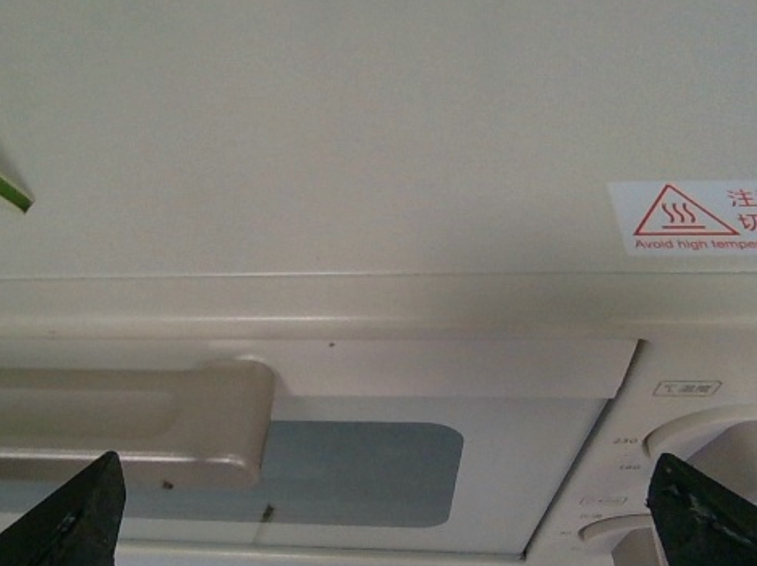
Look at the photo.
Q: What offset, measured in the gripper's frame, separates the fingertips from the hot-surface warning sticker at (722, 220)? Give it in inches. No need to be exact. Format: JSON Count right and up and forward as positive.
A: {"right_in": 3, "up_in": 1, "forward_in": 2}
